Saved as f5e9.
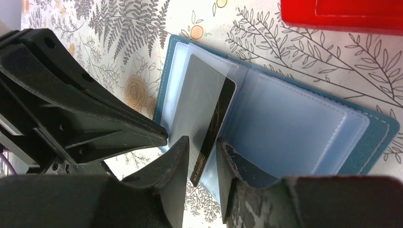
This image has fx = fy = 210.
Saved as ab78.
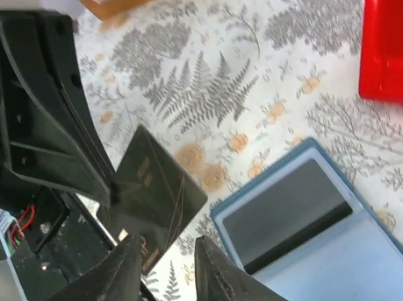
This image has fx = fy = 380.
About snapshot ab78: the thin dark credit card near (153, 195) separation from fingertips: 6 centimetres.
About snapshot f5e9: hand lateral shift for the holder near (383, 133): Right: 8 centimetres.
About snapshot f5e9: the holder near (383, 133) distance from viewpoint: 9 centimetres.
